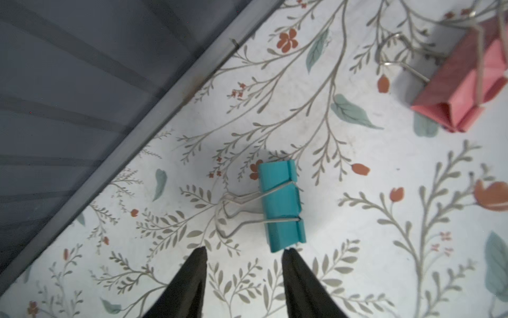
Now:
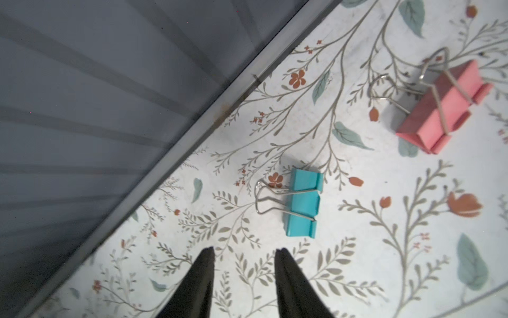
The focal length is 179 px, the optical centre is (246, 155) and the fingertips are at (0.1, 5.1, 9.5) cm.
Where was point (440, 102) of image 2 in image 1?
[482, 58]
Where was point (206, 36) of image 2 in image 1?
out of view
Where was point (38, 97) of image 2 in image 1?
out of view
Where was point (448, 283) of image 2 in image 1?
[473, 294]
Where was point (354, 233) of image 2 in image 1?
[358, 234]
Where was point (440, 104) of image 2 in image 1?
[482, 61]
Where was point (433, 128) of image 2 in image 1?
[465, 96]
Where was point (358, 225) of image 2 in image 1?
[362, 224]
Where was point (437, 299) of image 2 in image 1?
[460, 313]
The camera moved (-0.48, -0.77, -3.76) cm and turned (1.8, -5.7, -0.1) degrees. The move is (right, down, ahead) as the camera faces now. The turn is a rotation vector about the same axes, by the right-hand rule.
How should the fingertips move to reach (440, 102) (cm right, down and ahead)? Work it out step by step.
Match in image 1: (482, 58)
Lens distortion: small
With the camera's turn undone = (482, 58) rotated by (-1.8, 5.7, 0.1) degrees = (533, 51)
Disparity in x = 533 - 440 = 93 px
Pixels from centre = 533 - 246 = 287 px
Depth = (focal length * move right - pixels from centre * move ahead) / disparity = (179 * (-0.48) - 287 * (-3.76)) / 93 = (-85.92 - (-1079.12)) / 93 = 993.2 / 93 = 10.7 cm
Right of the camera ~ 11.7 cm
Down from the camera ~ -3.0 cm
Offset = (right, down, depth) - fingertips = (11.7, -3.0, 10.7) - (0.1, 5.1, 9.5) = (11.6, -8.1, 1.2) cm
Between the fingers? no
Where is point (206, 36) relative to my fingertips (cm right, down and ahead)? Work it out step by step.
Match in image 1: out of view, so can't triangulate
Depth by eye ~ 16.1 cm
Right of the camera ~ -3.6 cm
Down from the camera ~ -10.0 cm
Offset = (right, down, depth) - fingertips = (-3.6, -10.0, 16.1) - (0.1, 5.1, 9.5) = (-3.7, -15.1, 6.6) cm
Between the fingers? no
